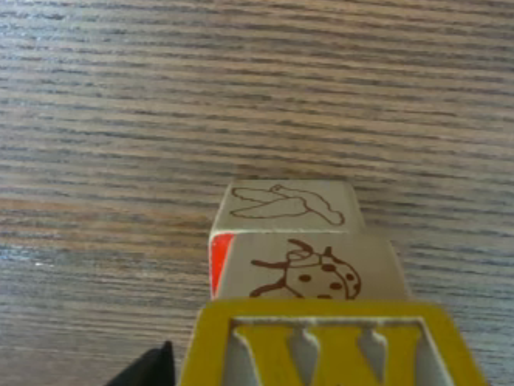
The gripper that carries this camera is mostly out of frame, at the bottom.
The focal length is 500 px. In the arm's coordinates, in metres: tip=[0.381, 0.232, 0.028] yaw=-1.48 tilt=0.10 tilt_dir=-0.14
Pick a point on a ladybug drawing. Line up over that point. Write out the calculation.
Ladybug drawing: at (321, 276)
Spot straight below the gripper: (297, 278)
Error right in the picture ~ 0.003 m
Error up in the picture ~ 0.024 m
Picture right, in the arm's axes = (cos(yaw), sin(yaw)) = (cos(-1.48), sin(-1.48)) = (0.091, -0.996)
Picture up, in the arm's axes = (-sin(yaw), cos(yaw)) = (0.996, 0.091)
Move = error right * picture right + error up * picture up = 0.003 * (0.091, -0.996) + 0.024 * (0.996, 0.091) = (0.024, -0.001) m
New position = tip + move = (0.381, 0.232) + (0.024, -0.001) = (0.405, 0.231) m
Distance to move = sqrt(0.024**2 + (-0.001)**2) = 0.024 m
Already lined up (within 0.02 m)? 0.024 >= 0.02, so no
